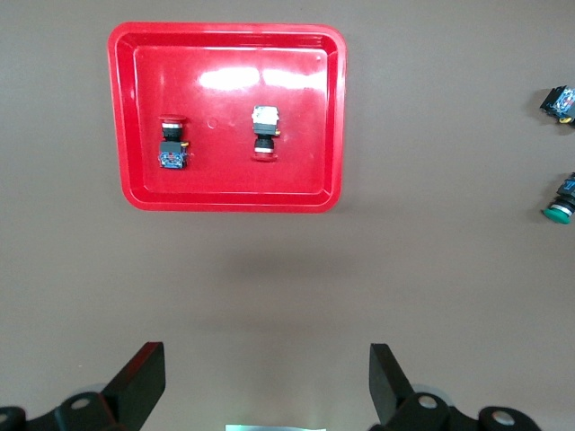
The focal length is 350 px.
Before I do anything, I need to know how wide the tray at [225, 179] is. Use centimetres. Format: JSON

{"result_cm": 33.1}

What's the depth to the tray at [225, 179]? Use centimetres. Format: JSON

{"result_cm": 55.0}

